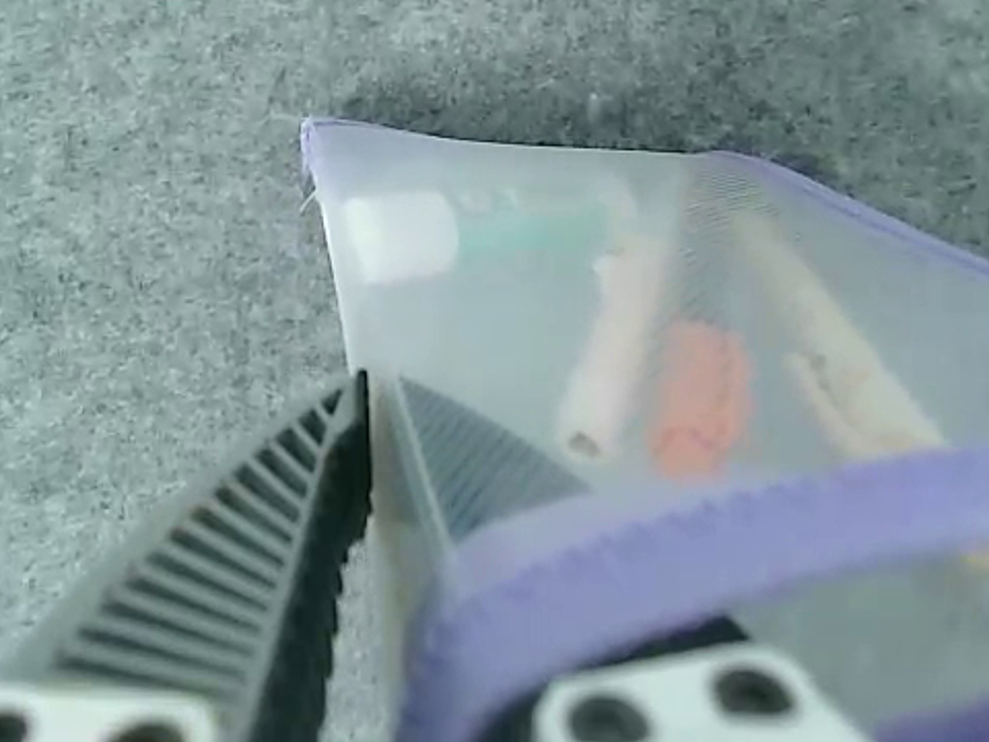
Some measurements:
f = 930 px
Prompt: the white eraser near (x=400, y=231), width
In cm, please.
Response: Approx. 3 cm

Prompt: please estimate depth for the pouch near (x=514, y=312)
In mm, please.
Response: Approx. 252 mm

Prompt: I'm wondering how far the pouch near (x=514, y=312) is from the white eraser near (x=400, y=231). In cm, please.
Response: Approx. 4 cm

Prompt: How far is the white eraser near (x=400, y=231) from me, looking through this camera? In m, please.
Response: Approx. 0.25 m

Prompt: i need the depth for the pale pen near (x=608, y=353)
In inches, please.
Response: Approx. 10 in

